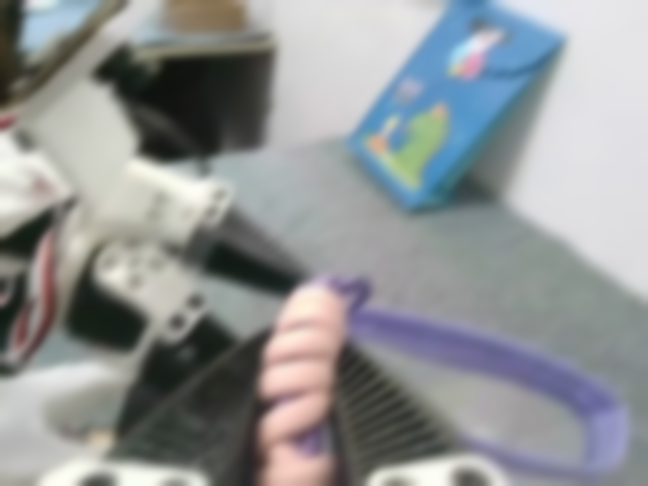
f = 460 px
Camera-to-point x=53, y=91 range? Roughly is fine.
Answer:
about 127 mm
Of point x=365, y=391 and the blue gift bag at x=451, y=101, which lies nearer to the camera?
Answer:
point x=365, y=391
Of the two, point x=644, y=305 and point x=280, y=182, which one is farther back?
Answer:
point x=280, y=182
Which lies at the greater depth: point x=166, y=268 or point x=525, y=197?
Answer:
point x=525, y=197
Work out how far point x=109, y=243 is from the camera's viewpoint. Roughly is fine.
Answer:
about 159 mm
